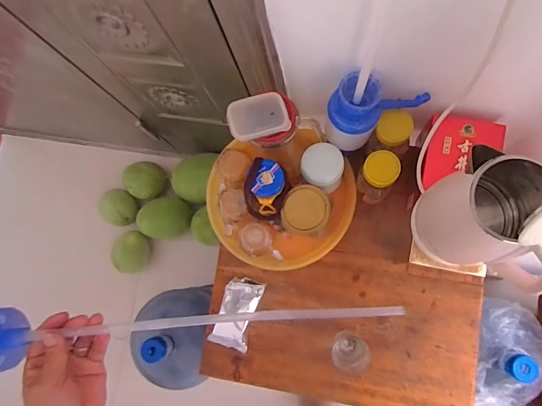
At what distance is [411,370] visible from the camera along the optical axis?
2.161 ft

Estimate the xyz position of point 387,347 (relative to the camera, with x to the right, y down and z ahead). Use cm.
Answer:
(23.3, 28.7, 67.9)

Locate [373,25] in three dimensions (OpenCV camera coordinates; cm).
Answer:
(14.4, -24.5, 50.5)

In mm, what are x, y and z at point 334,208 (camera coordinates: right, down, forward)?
(140, 14, 769)

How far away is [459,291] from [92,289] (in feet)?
4.717

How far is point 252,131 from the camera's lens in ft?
1.894

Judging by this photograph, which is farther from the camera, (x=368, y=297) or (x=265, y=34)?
(x=368, y=297)

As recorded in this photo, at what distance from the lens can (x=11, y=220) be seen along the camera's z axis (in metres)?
1.406

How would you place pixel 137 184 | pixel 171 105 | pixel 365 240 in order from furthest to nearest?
1. pixel 137 184
2. pixel 171 105
3. pixel 365 240

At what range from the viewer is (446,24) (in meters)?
0.443

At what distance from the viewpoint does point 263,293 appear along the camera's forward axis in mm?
734

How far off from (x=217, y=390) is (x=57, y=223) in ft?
3.054

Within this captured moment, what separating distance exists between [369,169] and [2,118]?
1.394 metres

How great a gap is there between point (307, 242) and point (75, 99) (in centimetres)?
101.6

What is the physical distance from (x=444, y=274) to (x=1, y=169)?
1.559 m

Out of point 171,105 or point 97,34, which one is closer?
point 97,34

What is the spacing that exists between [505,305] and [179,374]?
0.795 meters

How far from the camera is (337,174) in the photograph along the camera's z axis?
0.695 meters

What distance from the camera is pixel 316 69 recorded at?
2.090 feet

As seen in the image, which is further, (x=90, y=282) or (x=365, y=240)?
(x=90, y=282)

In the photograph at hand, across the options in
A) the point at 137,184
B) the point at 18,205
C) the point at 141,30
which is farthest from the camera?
the point at 18,205

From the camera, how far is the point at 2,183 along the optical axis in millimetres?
1409

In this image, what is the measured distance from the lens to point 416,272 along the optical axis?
28.21 inches
